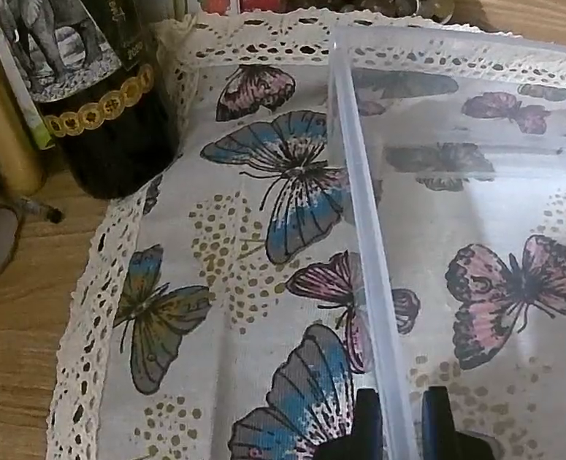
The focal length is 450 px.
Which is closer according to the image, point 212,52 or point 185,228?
point 185,228

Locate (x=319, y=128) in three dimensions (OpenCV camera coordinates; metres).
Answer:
(0.018, -0.056, 0.245)

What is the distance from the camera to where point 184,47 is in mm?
250

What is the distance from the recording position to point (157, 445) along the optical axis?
0.493ft

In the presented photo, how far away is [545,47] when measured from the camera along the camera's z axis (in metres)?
0.17

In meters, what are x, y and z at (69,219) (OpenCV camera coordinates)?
(-0.128, -0.010, 0.246)

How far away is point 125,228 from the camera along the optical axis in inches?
8.89

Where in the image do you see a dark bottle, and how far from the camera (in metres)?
(74,30), 0.170 metres

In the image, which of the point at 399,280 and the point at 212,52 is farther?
the point at 212,52

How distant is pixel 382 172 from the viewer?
0.735 feet

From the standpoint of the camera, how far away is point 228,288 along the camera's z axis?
19.2 cm

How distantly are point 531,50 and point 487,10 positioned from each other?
0.20m

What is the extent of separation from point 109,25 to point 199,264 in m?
0.12

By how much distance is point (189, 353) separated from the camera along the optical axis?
0.17 metres

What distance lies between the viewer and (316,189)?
220 millimetres

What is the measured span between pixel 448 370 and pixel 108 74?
200 mm

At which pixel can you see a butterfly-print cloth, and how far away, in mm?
(227, 285), 192 mm

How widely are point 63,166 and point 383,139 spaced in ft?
0.67

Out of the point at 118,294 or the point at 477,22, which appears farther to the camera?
the point at 477,22
